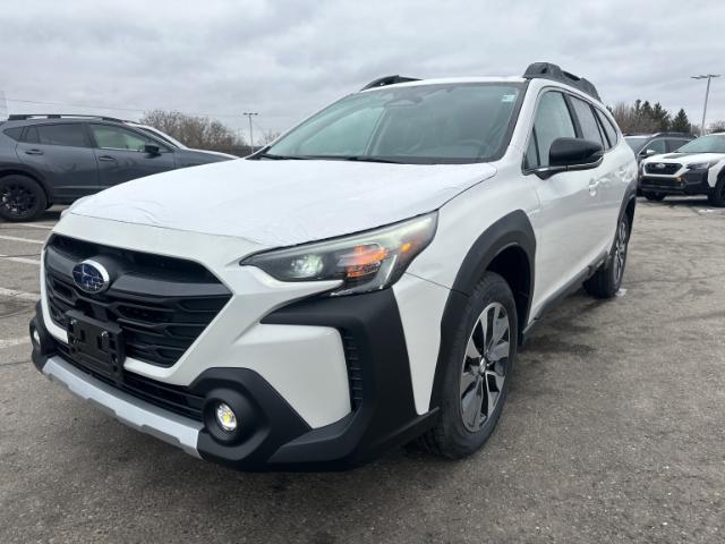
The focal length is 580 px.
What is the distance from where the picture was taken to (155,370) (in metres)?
1.92

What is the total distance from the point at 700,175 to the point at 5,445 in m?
12.9

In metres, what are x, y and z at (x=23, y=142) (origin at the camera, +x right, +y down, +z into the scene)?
(-5.17, -1.98, 8.80)

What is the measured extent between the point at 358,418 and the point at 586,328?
2955mm

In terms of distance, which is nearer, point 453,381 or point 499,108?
point 453,381

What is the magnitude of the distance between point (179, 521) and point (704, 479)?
2.06m

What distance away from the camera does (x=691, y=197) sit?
48.1ft

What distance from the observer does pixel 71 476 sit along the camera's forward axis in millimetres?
2389

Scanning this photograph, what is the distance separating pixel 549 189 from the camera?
2979 millimetres

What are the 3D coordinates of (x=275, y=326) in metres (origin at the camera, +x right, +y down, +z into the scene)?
(-0.26, 0.17, 1.74)

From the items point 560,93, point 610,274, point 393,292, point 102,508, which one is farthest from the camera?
point 610,274

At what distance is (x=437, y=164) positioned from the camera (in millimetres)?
2562

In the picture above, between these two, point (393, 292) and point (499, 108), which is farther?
point (499, 108)

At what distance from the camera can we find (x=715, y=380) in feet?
10.8

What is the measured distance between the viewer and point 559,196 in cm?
309

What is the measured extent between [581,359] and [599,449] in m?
1.13

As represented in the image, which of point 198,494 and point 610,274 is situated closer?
point 198,494

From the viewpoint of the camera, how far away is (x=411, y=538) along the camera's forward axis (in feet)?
6.64

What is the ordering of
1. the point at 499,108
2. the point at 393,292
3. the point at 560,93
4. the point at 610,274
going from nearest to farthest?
the point at 393,292
the point at 499,108
the point at 560,93
the point at 610,274

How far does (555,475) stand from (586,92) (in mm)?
3188

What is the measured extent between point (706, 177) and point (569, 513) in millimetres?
11908

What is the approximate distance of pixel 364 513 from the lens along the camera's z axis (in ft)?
7.09

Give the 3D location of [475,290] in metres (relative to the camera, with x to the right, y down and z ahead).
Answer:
(0.44, 0.07, 2.26)
